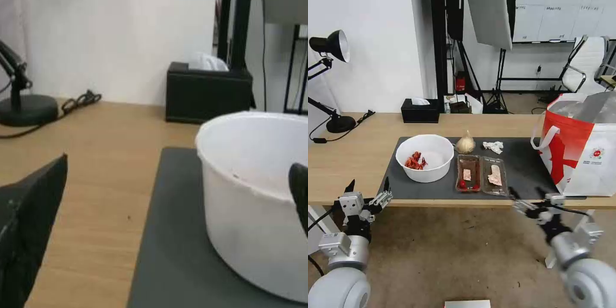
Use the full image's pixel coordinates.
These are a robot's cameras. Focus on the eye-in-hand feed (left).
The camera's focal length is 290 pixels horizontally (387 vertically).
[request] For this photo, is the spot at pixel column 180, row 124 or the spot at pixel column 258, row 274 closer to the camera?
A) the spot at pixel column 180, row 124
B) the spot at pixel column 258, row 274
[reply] B
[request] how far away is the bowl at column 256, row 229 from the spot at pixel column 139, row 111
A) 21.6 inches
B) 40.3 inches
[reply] A
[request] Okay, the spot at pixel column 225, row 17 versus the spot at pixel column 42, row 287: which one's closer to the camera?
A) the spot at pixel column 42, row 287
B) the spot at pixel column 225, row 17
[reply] A
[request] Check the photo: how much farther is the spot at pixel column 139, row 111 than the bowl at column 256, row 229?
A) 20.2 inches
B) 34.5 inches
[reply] A
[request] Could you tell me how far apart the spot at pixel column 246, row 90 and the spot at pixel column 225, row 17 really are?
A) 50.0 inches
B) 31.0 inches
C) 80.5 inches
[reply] B
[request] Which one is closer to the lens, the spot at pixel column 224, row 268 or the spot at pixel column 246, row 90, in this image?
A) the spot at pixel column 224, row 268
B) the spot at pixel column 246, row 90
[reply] A
